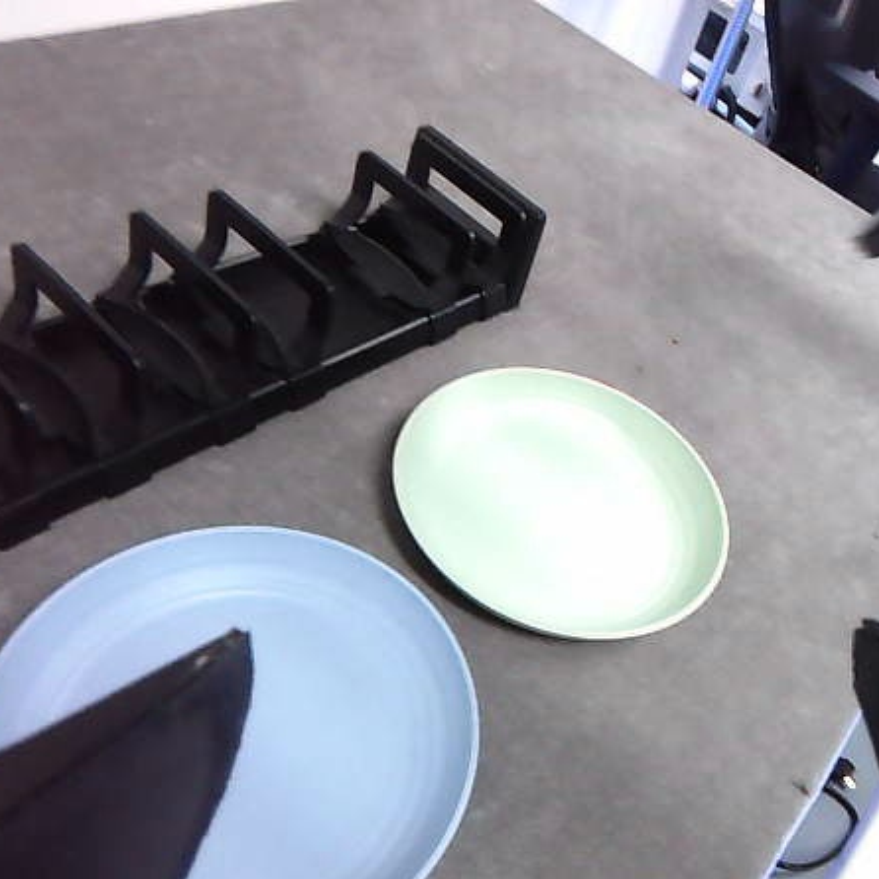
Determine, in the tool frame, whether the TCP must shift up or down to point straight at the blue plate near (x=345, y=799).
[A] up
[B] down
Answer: B
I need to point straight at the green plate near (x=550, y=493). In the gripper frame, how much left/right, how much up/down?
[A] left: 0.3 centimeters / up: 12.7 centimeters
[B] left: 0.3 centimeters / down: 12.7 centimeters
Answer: B
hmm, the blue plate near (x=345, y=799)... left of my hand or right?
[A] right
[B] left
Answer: B
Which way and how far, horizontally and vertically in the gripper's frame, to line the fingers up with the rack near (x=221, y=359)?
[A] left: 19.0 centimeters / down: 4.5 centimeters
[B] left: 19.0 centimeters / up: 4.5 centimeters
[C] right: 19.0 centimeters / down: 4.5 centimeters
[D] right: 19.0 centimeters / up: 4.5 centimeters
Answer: A
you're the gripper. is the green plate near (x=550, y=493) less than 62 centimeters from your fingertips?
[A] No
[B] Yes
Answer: B
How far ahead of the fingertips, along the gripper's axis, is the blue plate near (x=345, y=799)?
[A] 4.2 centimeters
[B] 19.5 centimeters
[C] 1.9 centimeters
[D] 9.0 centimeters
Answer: B
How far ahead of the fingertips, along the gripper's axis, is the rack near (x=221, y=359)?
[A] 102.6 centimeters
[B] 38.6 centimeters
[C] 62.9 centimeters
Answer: B
